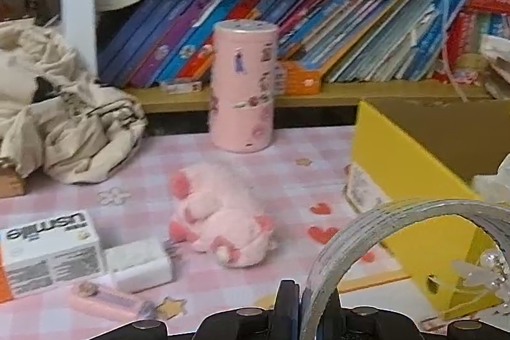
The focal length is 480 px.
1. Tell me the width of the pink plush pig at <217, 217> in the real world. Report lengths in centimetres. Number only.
9.5
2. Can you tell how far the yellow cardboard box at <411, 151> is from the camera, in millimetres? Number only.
413
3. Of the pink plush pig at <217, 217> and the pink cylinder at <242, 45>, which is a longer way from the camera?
pink cylinder
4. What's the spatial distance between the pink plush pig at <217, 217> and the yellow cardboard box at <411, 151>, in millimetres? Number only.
179
